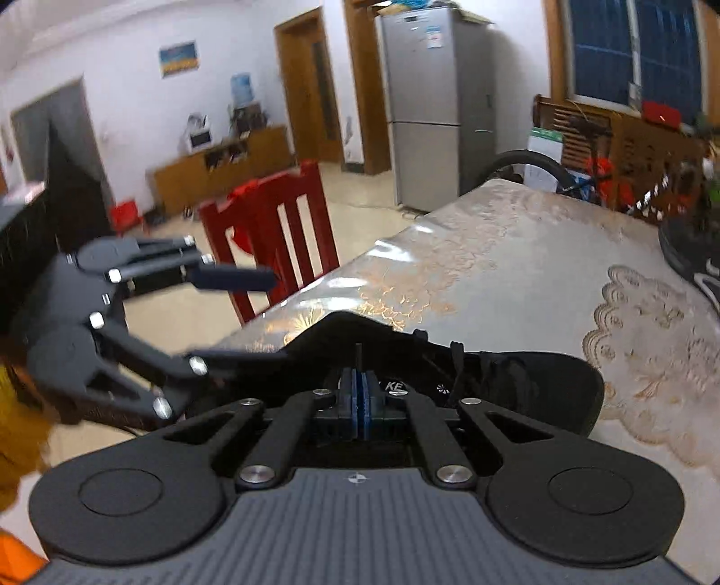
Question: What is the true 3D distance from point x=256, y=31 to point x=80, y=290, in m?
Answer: 4.201 m

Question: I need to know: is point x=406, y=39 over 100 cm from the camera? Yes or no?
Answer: yes

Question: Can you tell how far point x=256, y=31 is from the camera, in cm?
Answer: 286.0 cm

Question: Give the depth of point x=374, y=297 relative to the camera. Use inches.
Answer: 14.5 in

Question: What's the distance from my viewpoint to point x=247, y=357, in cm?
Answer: 15.5 cm

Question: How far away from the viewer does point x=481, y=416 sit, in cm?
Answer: 7.8 cm

